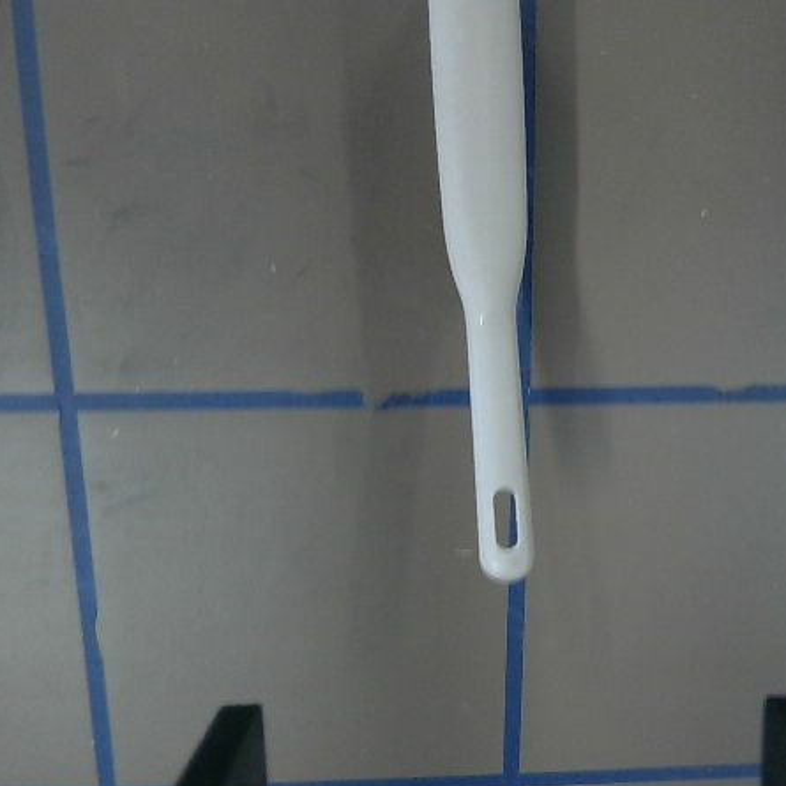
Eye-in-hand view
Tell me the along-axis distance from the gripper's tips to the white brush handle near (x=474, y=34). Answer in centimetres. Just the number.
21.5
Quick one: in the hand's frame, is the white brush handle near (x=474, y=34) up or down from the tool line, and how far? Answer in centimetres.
up by 20.9
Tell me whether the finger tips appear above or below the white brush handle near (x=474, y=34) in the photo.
below
